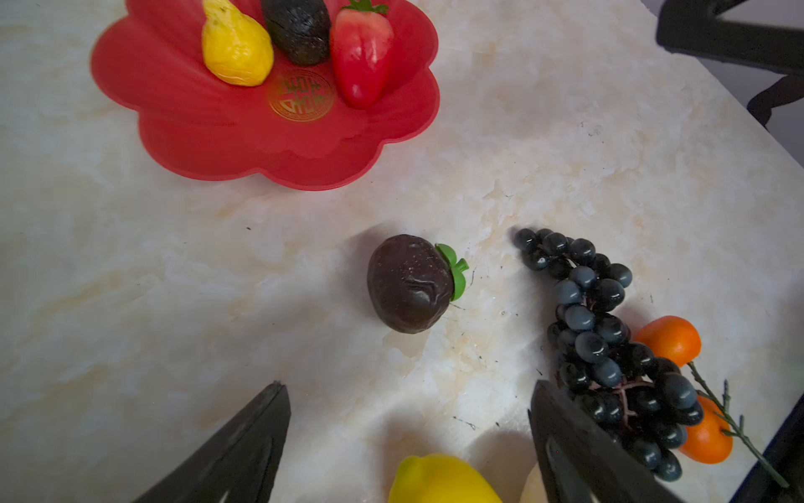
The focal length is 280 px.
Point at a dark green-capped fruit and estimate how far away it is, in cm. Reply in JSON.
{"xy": [411, 283], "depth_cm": 16.9}
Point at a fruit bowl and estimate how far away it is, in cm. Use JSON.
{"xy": [195, 130], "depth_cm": 20.9}
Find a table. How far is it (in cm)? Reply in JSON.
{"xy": [130, 283], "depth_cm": 19.2}
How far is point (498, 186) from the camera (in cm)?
27.5
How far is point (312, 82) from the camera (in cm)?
27.4
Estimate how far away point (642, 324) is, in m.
0.251
